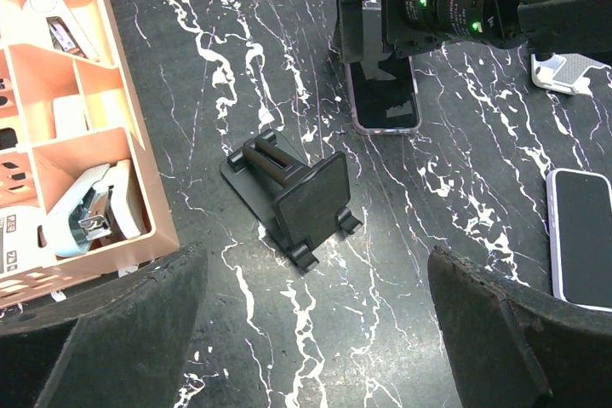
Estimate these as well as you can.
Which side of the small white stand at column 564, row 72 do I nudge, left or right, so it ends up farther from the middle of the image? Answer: Left
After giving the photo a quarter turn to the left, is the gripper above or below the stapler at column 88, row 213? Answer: Above
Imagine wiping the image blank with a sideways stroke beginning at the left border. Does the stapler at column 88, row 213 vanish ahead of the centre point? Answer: Yes
